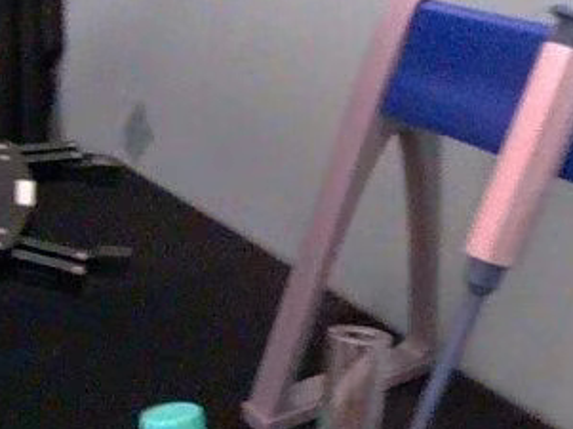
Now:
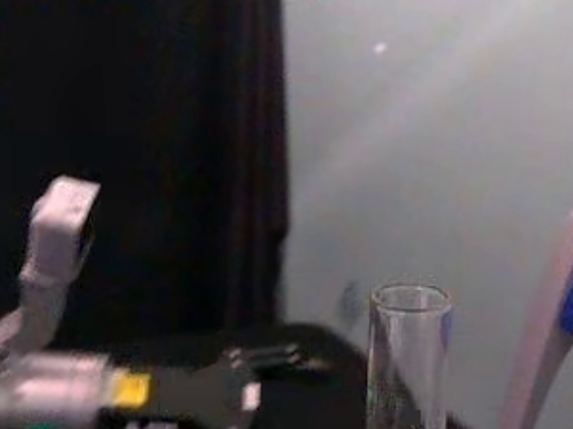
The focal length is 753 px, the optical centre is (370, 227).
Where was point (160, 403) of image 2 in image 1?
out of view
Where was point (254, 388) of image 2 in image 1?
[28, 184]
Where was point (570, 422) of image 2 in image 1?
[378, 234]
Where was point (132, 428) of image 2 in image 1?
out of view
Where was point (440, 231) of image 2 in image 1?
[242, 41]
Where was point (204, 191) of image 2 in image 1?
out of view
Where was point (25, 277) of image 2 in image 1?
out of view
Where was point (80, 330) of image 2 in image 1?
out of view
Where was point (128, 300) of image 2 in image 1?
out of view
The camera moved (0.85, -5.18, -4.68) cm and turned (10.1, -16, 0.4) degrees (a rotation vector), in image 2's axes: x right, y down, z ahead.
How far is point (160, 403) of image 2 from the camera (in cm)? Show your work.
Same point in image 1: out of view, so can't triangulate
Estimated depth ≈ 47.5 cm
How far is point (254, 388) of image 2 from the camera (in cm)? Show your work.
Same point in image 1: (28, 184)
Lens distortion: small
With the camera's turn undone = (28, 184) rotated by (-10.1, 16, -0.4) degrees = (258, 318)
Shift in y = 318 - 388 = -70 px
Pixels from centre = 318 - 227 = 91 px
Depth = (focal length · move down - pixels from centre · move ahead) / shift = (753 · (-5.18) - 91 · (-4.68)) / (-70) = (-3900.54 - (-425.88)) / (-70) = -3474.66 / (-70) = 49.6 cm
